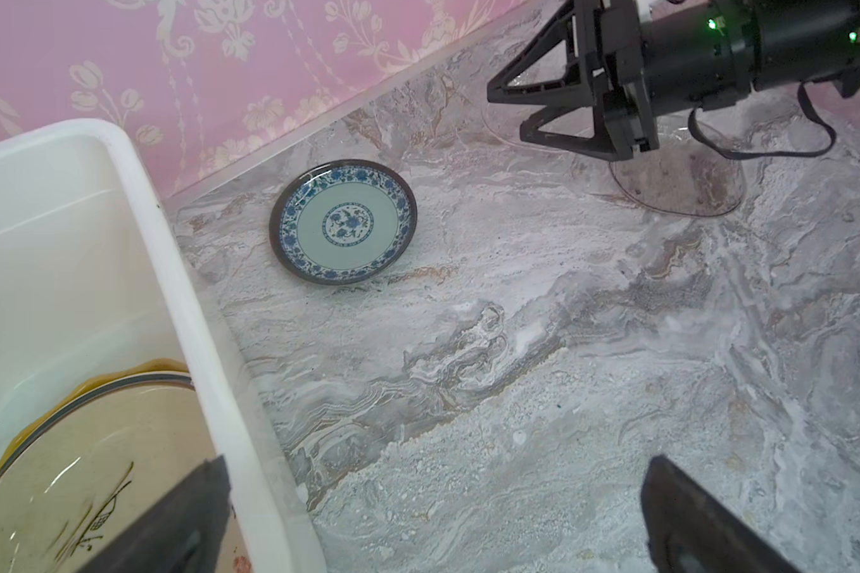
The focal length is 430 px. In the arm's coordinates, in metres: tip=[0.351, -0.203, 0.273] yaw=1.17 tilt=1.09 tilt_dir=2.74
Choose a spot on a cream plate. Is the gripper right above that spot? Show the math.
Cream plate: pixel (80, 478)
Spot straight below the gripper: (435, 538)
Error right in the image ≈ -0.228 m
Error up in the image ≈ 0.028 m
Image right, in the arm's axes = (cos(yaw), sin(yaw)) = (cos(1.17), sin(1.17)) = (0.390, 0.921)
Image up, in the arm's axes = (-sin(yaw), cos(yaw)) = (-0.921, 0.390)
Move = error right × image right + error up × image up = -0.228 × (0.390, 0.921) + 0.028 × (-0.921, 0.390) = (-0.115, -0.199) m
Target = tip + move = (0.351, -0.203) + (-0.115, -0.199) = (0.236, -0.402) m
Distance to move = √((-0.115)² + (-0.199)²) = 0.230 m
Lined up (within 0.02 m)? 0.230 ≥ 0.02, so no
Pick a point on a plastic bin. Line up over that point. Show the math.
Plastic bin: pixel (140, 173)
Spot straight below the gripper: (435, 538)
Error right in the image ≈ -0.178 m
Error up in the image ≈ 0.166 m
Image right, in the arm's axes = (cos(yaw), sin(yaw)) = (cos(1.17), sin(1.17)) = (0.390, 0.921)
Image up, in the arm's axes = (-sin(yaw), cos(yaw)) = (-0.921, 0.390)
Move = error right × image right + error up × image up = -0.178 × (0.390, 0.921) + 0.166 × (-0.921, 0.390) = (-0.222, -0.099) m
Target = tip + move = (0.351, -0.203) + (-0.222, -0.099) = (0.129, -0.302) m
Distance to move = √((-0.222)² + (-0.099)²) = 0.243 m
Lined up before the move (within 0.02 m)? 0.243 ≥ 0.02, so no
